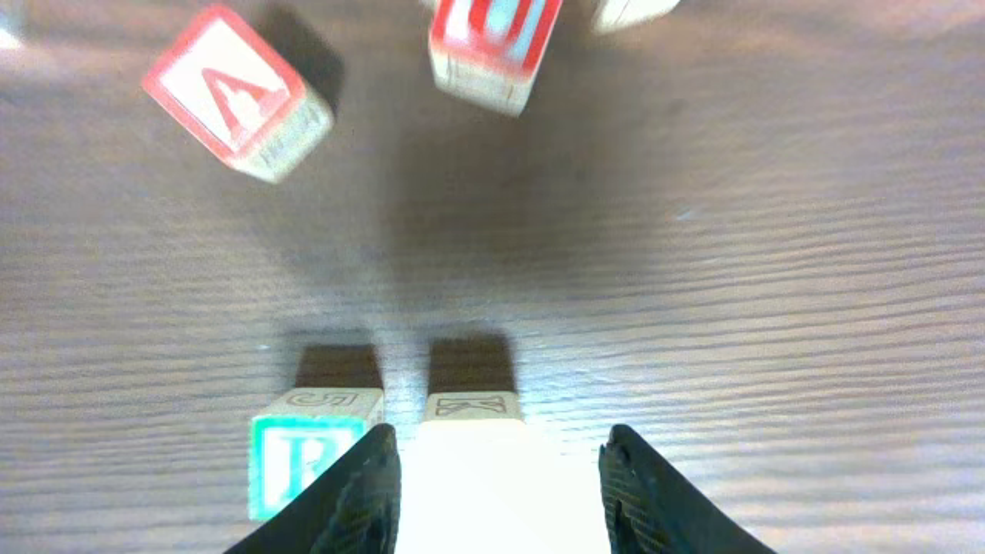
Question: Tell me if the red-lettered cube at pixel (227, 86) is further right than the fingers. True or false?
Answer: False.

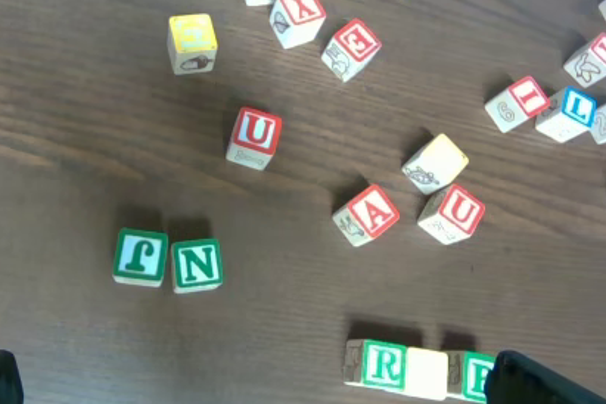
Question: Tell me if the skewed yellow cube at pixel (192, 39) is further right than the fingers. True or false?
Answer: False.

